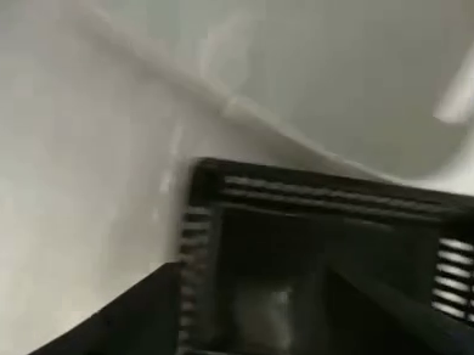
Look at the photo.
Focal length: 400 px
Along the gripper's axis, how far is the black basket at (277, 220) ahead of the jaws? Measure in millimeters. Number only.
102

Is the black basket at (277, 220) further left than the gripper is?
No.

